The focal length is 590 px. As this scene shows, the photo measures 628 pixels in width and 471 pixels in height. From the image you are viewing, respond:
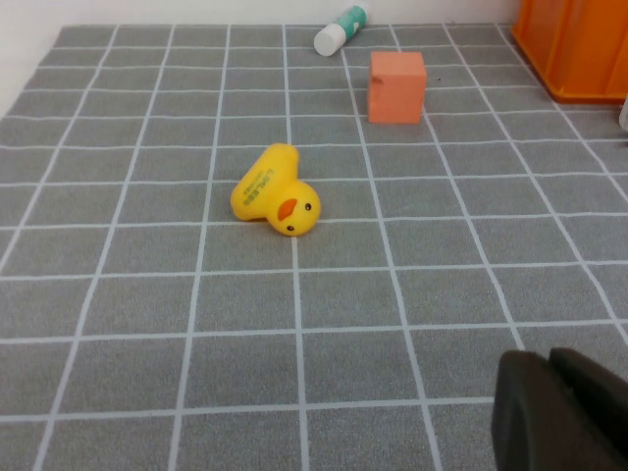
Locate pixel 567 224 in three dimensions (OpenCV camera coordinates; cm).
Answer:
(14.3, -1.1, 33.2)

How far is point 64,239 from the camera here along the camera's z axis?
31.7 centimetres

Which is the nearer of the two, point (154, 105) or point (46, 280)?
point (46, 280)

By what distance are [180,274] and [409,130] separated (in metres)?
0.199

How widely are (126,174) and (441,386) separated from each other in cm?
22.9

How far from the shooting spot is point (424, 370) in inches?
9.98

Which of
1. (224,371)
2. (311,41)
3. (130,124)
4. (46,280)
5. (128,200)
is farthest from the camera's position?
(311,41)

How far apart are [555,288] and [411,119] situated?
0.173 metres

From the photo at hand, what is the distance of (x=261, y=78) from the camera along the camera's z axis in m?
0.474

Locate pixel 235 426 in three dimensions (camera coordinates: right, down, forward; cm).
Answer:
(-2.9, 7.1, 23.2)

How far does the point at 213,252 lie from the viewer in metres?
0.310

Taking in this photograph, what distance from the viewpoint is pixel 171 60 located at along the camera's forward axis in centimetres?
49.6

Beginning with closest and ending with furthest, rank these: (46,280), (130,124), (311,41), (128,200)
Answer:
(46,280) → (128,200) → (130,124) → (311,41)

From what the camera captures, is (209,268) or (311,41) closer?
(209,268)

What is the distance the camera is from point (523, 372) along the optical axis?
100mm

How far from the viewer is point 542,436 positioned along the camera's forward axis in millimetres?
81

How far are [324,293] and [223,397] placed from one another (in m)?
0.073

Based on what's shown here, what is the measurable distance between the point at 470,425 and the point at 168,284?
0.504 ft

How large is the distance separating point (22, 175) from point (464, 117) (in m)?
0.297

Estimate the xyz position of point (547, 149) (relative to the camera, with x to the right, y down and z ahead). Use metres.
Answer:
(0.156, -0.062, 0.393)

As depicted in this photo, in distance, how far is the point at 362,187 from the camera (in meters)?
0.357

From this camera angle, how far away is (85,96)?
1.457 ft

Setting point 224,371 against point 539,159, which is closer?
point 224,371
